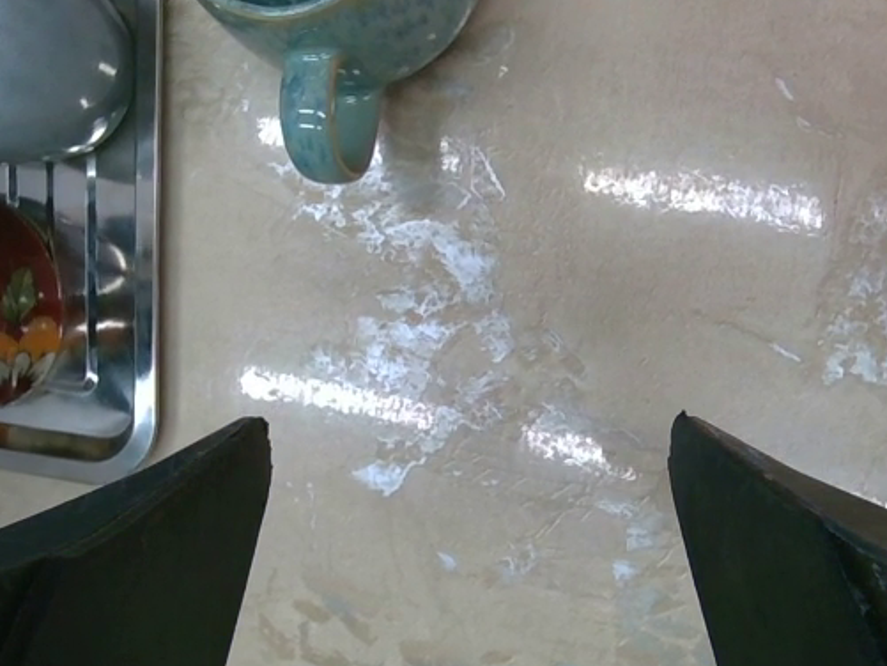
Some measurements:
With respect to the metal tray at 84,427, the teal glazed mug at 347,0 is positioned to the right in the frame.
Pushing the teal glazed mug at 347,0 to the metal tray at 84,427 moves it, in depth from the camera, farther
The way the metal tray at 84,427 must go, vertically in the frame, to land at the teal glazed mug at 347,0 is up.
